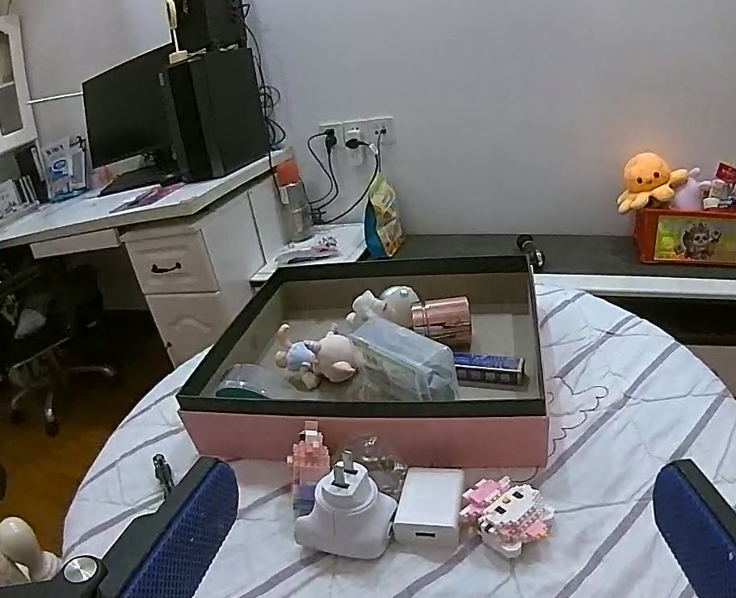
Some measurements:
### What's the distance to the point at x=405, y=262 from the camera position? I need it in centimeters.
53cm or so.

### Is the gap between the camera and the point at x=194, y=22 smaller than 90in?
Yes.

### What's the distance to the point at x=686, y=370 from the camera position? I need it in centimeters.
36cm, roughly.

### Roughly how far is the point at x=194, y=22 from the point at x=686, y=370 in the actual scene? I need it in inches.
Close to 57in.

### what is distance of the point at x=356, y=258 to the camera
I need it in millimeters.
Roughly 1411mm from the viewpoint.

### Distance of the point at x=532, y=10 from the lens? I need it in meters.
1.18m, roughly.

